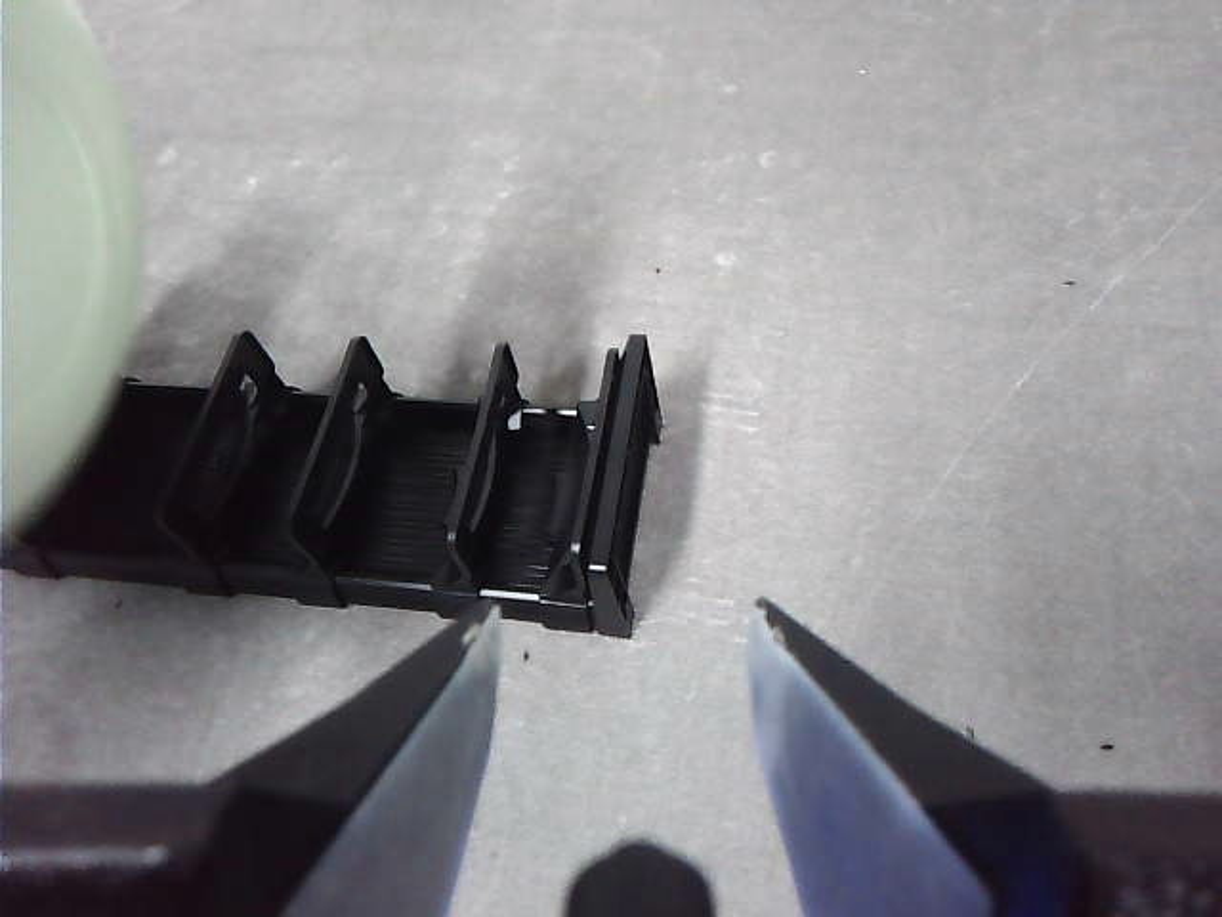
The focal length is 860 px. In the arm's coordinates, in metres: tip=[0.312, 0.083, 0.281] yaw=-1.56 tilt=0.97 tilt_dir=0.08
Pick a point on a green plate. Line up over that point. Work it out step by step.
Green plate: pixel (58, 249)
Going straight down, the gripper lands at: (687, 901)
Gap right in the image ≈ -0.174 m
Gap up in the image ≈ 0.147 m
Image right, in the arm's axes = (cos(yaw), sin(yaw)) = (cos(-1.56), sin(-1.56)) = (0.011, -1.000)
Image up, in the arm's axes = (-sin(yaw), cos(yaw)) = (1.000, 0.011)
Move = gap right × image right + gap up × image up = -0.174 × (0.011, -1.000) + 0.147 × (1.000, 0.011) = (0.145, 0.176) m
New position = tip + move = (0.312, 0.083) + (0.145, 0.176) = (0.457, 0.259) m
Distance to move = √(0.145² + 0.176²) = 0.228 m
Already lined up (within 0.02 m)? 0.228 ≥ 0.02, so no
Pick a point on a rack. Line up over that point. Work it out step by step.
Rack: pixel (384, 495)
Going straight down, the gripper lands at: (687, 901)
Gap right in the image ≈ -0.148 m
Gap up in the image ≈ 0.184 m
Image right, in the arm's axes = (cos(yaw), sin(yaw)) = (cos(-1.56), sin(-1.56)) = (0.011, -1.000)
Image up, in the arm's axes = (-sin(yaw), cos(yaw)) = (1.000, 0.011)
Move = gap right × image right + gap up × image up = -0.148 × (0.011, -1.000) + 0.184 × (1.000, 0.011) = (0.182, 0.150) m
New position = tip + move = (0.312, 0.083) + (0.182, 0.150) = (0.494, 0.233) m
Distance to move = √(0.182² + 0.150²) = 0.236 m
Already lined up (within 0.02 m)? 0.236 ≥ 0.02, so no
